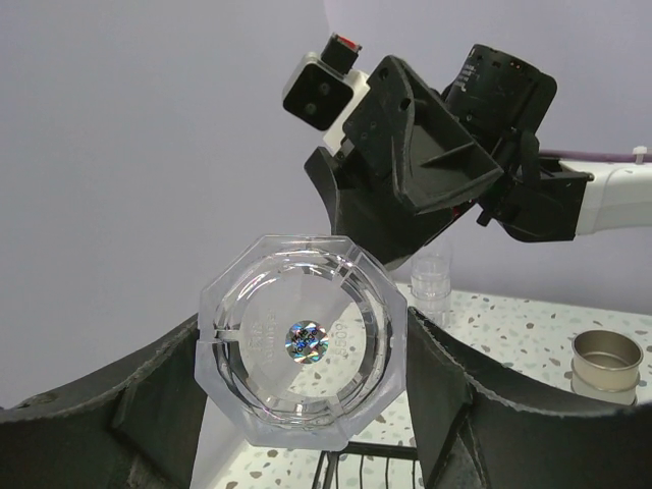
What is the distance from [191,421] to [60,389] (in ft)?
0.140

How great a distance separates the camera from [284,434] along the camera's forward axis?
0.370 feet

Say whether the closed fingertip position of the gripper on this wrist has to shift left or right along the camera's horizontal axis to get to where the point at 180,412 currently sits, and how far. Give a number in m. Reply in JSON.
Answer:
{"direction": "left", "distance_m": 0.033}

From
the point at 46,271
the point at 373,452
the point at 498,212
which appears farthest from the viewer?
the point at 46,271

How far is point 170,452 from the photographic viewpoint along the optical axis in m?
0.100

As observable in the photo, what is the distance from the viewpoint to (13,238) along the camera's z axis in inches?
15.48

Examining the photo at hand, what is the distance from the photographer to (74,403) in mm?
70

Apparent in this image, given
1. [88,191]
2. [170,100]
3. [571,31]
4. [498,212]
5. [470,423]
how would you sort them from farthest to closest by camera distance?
[571,31] > [170,100] > [88,191] > [498,212] > [470,423]

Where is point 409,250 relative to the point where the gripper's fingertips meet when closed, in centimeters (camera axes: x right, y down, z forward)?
(5.7, -2.3, 10.5)

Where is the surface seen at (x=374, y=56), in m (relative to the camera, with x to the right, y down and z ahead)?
(0.092, -0.421, 0.869)

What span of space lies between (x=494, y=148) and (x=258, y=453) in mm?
611

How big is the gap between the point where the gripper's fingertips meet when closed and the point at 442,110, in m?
0.147

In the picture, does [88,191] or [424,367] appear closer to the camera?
[424,367]

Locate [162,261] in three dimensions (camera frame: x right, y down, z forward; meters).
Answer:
(-0.234, 0.019, 0.544)

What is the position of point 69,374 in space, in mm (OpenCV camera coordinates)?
(-303, 146, 452)

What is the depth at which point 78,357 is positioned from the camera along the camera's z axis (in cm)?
46.0

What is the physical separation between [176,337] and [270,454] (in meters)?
0.635

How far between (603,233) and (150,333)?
0.838 meters

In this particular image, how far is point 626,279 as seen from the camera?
796 mm

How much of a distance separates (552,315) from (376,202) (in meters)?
0.727

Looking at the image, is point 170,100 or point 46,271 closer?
point 46,271

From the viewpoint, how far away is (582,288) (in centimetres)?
85.0

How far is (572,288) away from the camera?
861 millimetres

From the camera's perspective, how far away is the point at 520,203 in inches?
12.02

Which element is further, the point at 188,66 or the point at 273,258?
the point at 188,66

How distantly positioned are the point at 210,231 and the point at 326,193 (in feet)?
1.313

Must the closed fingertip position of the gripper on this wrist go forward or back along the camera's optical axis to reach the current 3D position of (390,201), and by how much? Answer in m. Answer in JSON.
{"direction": "forward", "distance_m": 0.106}
